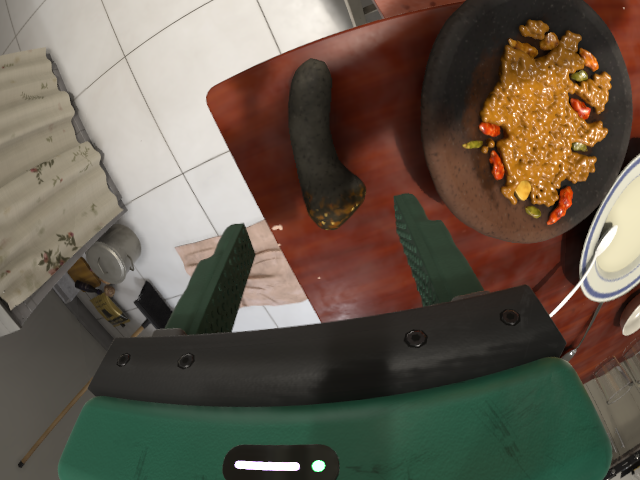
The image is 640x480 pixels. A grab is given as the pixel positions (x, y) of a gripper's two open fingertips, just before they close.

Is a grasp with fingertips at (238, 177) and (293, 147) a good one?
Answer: No

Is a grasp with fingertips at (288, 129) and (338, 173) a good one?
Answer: No

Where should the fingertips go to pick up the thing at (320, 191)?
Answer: [[282, 152], [345, 133]]

